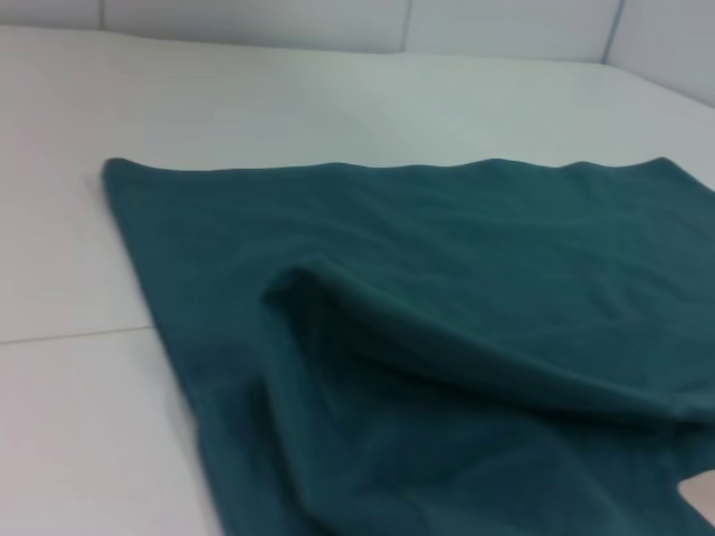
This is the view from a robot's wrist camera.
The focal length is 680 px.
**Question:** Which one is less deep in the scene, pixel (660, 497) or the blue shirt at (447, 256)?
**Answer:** pixel (660, 497)

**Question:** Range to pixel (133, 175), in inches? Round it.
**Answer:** 18in

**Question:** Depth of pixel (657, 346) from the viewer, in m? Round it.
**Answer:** 0.39m

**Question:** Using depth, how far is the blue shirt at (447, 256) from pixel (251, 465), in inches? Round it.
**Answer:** 9in

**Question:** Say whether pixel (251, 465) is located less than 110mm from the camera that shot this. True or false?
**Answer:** false

